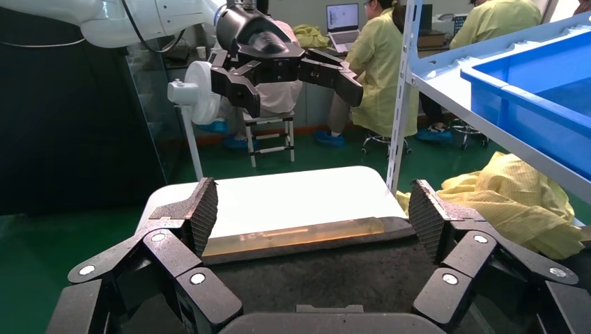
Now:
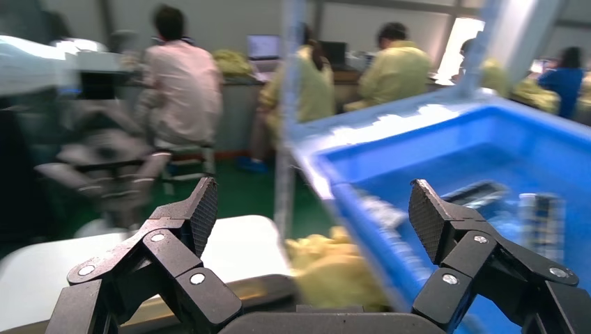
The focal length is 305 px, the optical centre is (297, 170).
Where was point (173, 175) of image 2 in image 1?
[257, 149]
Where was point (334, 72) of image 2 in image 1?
[419, 38]
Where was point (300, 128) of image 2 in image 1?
[423, 63]
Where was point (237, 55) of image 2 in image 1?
[315, 29]
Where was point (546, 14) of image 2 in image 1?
out of view
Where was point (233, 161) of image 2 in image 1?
[312, 137]
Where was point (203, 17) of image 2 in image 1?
out of view
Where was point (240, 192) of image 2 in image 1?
[320, 165]
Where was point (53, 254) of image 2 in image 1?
[184, 192]
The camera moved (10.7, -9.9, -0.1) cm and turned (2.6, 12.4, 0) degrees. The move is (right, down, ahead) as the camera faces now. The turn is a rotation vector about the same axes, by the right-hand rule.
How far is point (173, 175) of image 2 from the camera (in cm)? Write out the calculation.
Same point in image 1: (257, 149)
Lens distortion: small
Without the rotation = (257, 149) rotated by (-2.6, -12.4, 0) degrees = (187, 162)
Disparity in x = 187 - 173 = 14 px
Pixels from centre = 187 - 297 = -110 px
Depth = (focal length * move right - pixels from centre * move ahead) / disparity = (305 * 10.7 - (-110) * (-0.1)) / 14 = (3263.5 - 11) / 14 = 3252.5 / 14 = 232.3 cm
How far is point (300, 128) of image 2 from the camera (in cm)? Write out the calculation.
Same point in image 1: (423, 63)
Lens distortion: small
Without the rotation = (423, 63) rotated by (-2.6, -12.4, 0) degrees = (350, 84)
Disparity in x = 350 - 300 = 50 px
Pixels from centre = 350 - 297 = 53 px
Depth = (focal length * move right - pixels from centre * move ahead) / disparity = (305 * 10.7 - 53 * (-0.1)) / 50 = (3263.5 - (-5.3)) / 50 = 3268.8 / 50 = 65.4 cm
